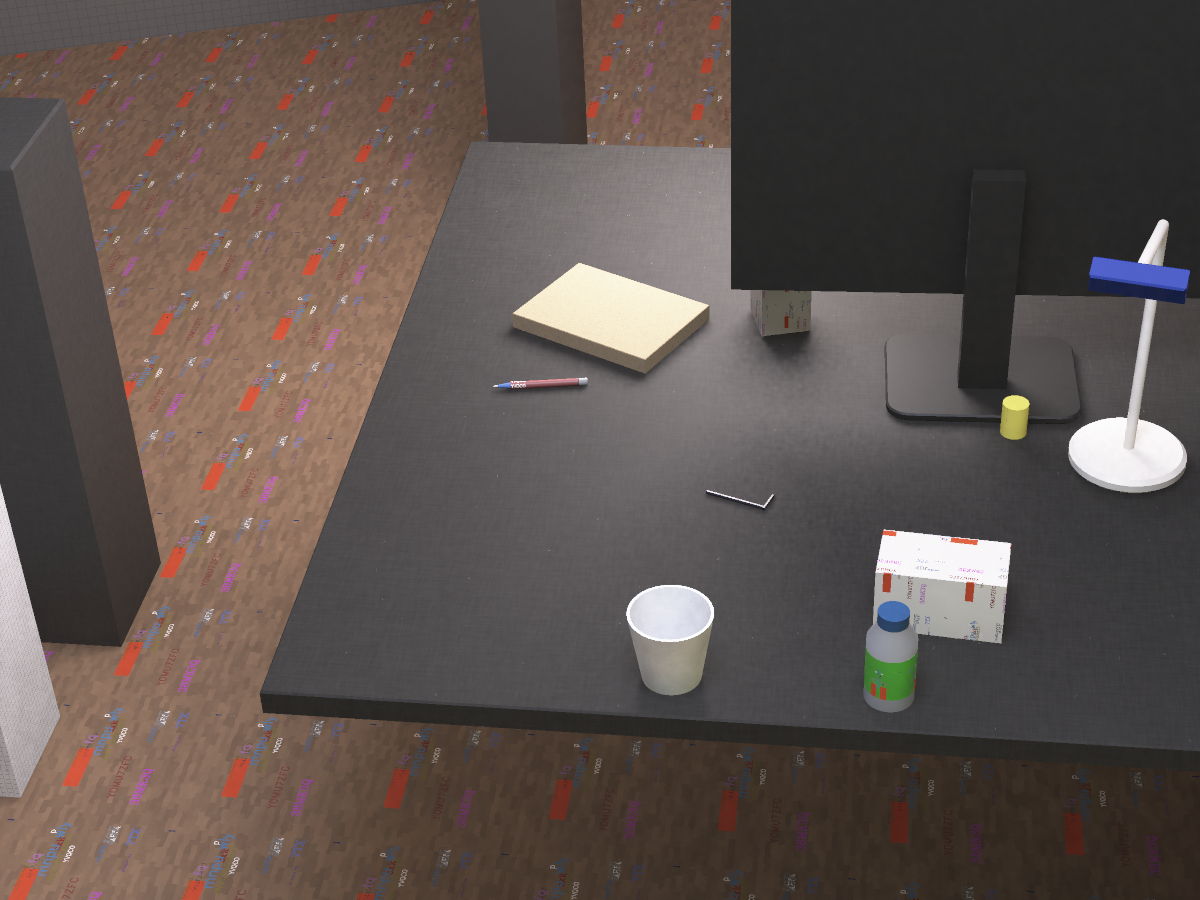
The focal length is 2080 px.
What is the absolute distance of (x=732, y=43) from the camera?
2196mm

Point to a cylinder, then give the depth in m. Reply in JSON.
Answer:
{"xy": [1014, 417], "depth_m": 2.306}

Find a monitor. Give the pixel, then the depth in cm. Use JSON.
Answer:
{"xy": [963, 169], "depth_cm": 225.6}

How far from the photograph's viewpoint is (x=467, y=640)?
2082 mm

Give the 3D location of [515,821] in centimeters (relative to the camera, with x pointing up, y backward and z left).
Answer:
(-51.0, -285.4, 11.6)

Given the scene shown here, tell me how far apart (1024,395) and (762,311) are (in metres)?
0.330

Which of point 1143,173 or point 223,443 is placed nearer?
point 1143,173

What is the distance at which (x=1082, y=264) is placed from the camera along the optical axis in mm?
2311

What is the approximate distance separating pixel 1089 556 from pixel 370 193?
96.96 inches

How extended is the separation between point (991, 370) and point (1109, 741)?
57.1cm

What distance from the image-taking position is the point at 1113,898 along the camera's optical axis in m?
2.702

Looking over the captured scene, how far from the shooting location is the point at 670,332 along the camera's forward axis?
8.171ft

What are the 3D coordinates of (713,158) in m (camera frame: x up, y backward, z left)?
(0.405, -2.886, -0.158)

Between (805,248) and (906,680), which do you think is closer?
(906,680)

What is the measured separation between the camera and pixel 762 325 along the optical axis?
2504 millimetres

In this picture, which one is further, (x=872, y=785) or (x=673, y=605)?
(x=872, y=785)

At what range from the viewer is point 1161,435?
228.9cm

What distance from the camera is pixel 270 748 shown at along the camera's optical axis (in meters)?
2.988

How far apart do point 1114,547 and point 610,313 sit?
2.273 feet
